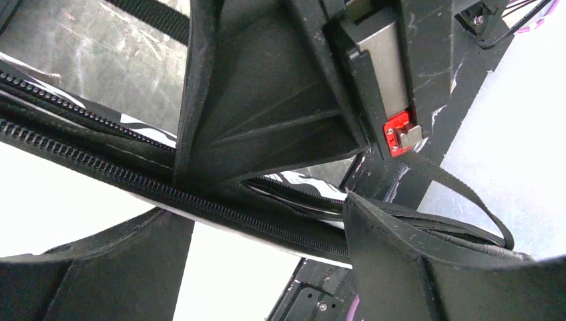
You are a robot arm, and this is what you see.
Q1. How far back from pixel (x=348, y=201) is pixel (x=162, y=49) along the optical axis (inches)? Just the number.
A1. 5.7

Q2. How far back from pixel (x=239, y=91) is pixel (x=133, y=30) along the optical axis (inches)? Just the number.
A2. 7.4

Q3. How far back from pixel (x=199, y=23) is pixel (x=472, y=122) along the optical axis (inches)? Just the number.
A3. 14.2

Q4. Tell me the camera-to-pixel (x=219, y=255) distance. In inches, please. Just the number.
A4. 13.0

